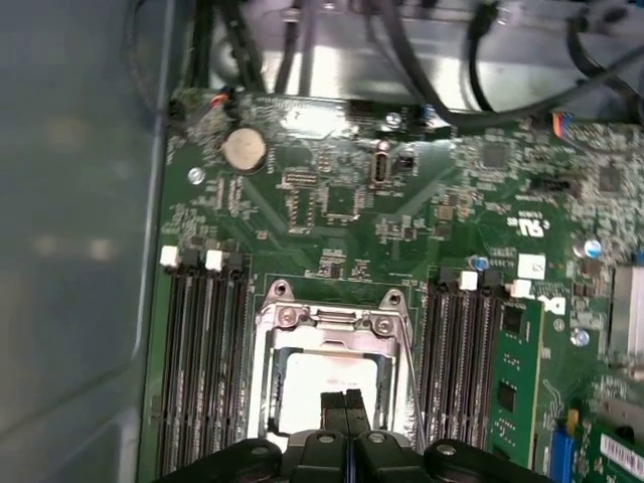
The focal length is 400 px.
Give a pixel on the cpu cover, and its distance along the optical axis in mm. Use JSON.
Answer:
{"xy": [325, 329], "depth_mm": 189}

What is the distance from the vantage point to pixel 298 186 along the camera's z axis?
0.197 metres

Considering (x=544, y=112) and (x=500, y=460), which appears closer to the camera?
(x=500, y=460)

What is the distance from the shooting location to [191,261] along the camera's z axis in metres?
0.179

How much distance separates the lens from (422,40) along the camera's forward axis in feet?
0.695

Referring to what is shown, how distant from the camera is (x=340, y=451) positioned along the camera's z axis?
100 millimetres

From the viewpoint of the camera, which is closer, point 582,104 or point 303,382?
point 303,382

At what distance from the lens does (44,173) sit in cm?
11.9

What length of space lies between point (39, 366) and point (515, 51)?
9.98 inches

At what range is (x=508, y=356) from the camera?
0.179m

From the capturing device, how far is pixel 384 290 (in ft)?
0.642

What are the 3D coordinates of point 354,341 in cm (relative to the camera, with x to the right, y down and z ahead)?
(1.6, 4.5, 18.8)

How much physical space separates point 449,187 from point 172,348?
15.6 centimetres

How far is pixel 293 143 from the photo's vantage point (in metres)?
0.197

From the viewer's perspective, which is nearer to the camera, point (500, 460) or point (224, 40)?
point (500, 460)

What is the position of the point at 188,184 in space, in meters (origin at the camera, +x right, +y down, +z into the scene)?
(-0.065, -0.030, 0.197)

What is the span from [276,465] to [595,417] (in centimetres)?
15.5

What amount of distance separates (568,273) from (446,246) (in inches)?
2.44
